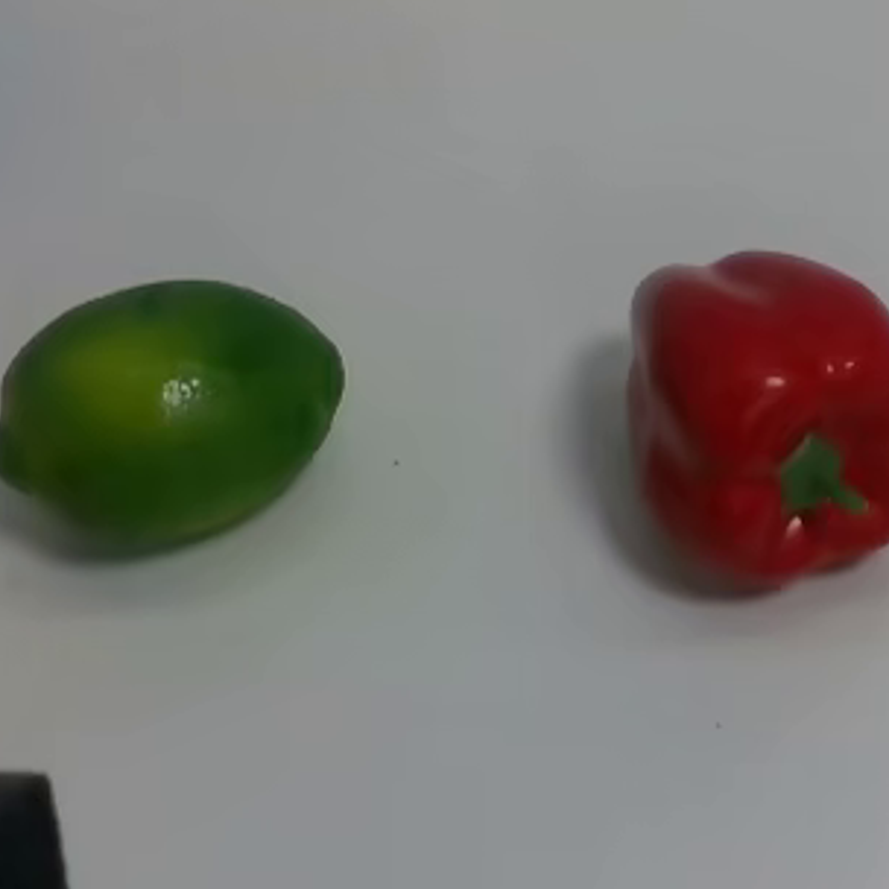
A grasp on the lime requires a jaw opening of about 3 inches.
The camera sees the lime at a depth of 16 inches.
